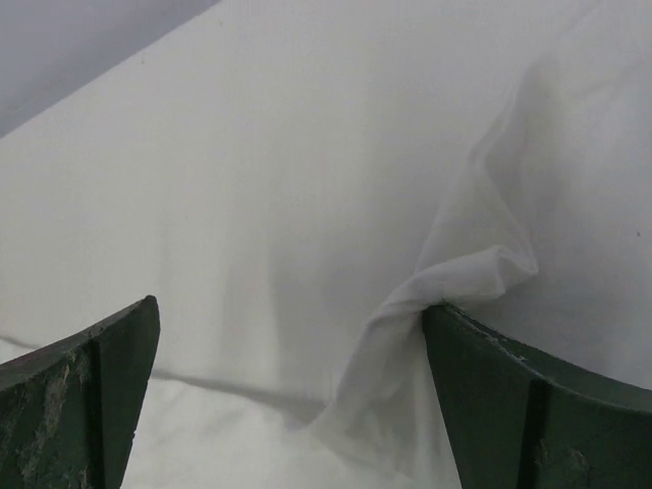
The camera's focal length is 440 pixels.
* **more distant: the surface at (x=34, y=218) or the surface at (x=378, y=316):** The surface at (x=34, y=218).
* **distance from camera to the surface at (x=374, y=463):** 15.6 cm.
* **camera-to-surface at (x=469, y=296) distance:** 14.5 cm.
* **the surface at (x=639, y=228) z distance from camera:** 12.8 cm.
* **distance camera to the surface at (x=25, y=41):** 28.8 cm.
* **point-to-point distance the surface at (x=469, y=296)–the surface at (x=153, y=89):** 22.5 cm.
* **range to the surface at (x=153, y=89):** 26.5 cm.
